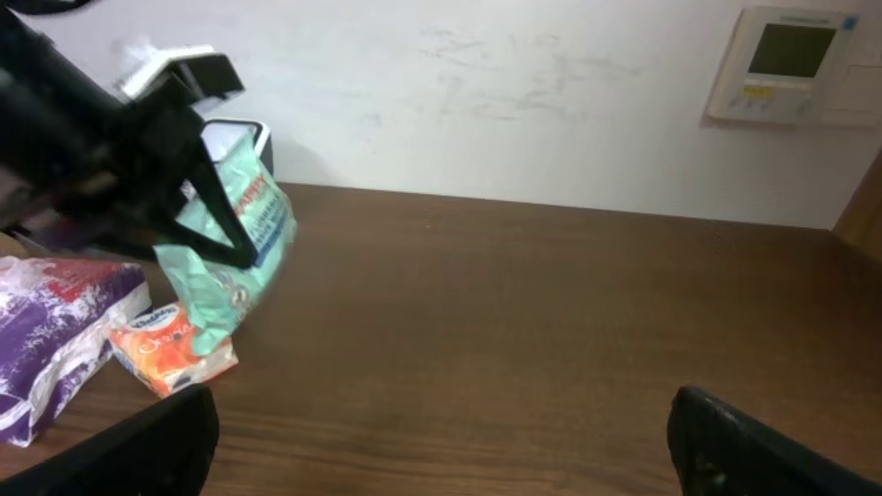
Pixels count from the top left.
Sideways distance, fingertips to the green packet?
[A] 5.0 in left [B] 5.0 in right
A

depth from camera for the green packet
[A] 42.1 in [B] 10.1 in [C] 16.3 in [D] 26.2 in
B

